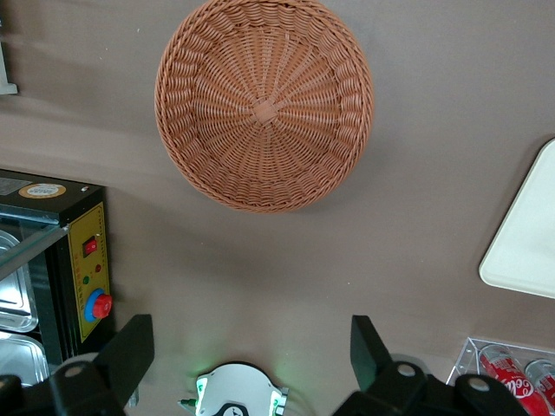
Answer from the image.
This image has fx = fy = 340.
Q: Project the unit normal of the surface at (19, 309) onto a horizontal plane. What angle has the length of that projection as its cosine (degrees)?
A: 85
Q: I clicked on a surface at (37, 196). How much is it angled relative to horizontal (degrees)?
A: 90
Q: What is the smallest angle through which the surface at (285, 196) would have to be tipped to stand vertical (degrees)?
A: 30
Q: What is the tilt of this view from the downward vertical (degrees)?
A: 23
